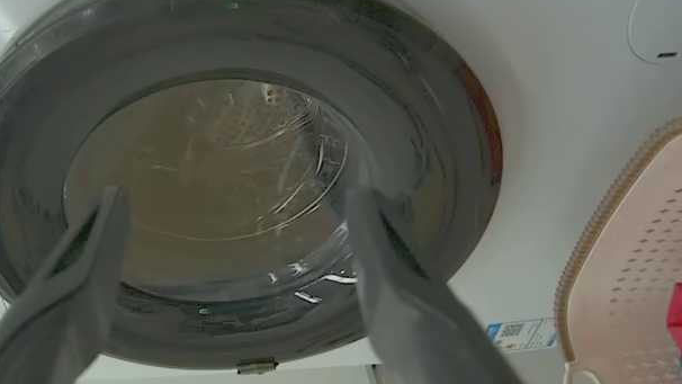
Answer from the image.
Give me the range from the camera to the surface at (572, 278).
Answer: Depth: 59.5cm.
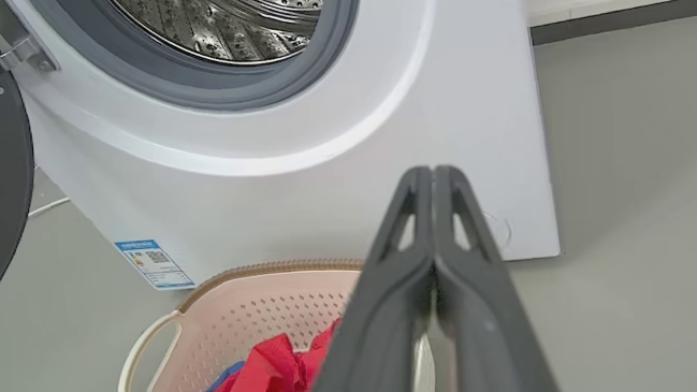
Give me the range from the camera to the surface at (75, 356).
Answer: Depth: 89.1cm.
